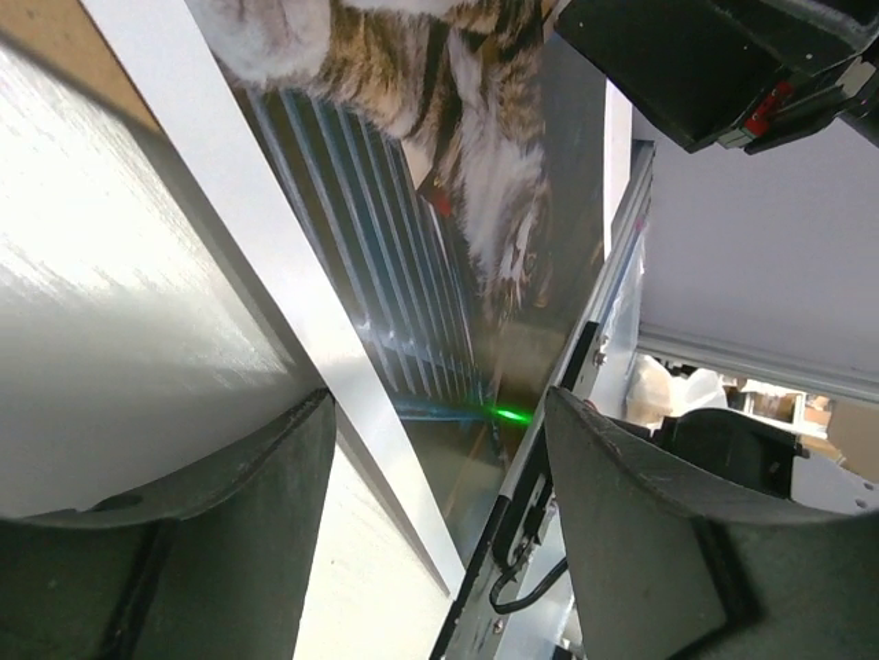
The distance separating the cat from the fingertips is nine centimetres.
